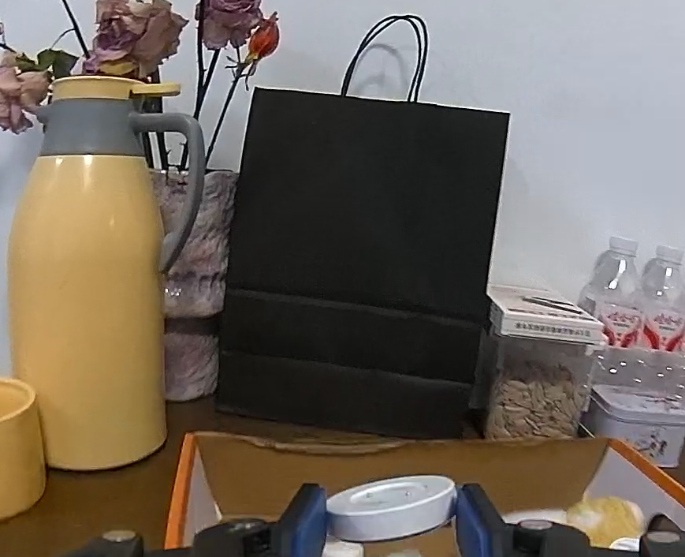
Estimate the distance from the camera to pixel 503,211.

64.1 centimetres.

Estimate the distance from the camera to pixel 176,289.

55.9 centimetres.

Estimate the distance from the camera to pixel 530,503.

41.6 centimetres.

Estimate the distance from the camera to pixel 312,401.

56.9 centimetres.

Estimate the distance from the camera to pixel 567,276.

64.4 centimetres.

Estimate the distance from the camera to pixel 74,49.

64.9 centimetres.

Where along the depth axis is pixel 333,171, counting from the camera?

55.0 centimetres.

